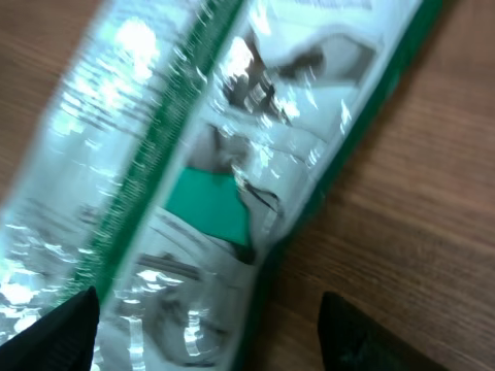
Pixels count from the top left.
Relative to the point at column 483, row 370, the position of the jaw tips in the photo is higher.
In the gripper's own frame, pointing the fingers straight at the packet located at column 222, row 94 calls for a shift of 5 mm to the right and 49 mm up.
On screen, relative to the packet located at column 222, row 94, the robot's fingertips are lower.
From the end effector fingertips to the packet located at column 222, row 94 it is 78 mm.
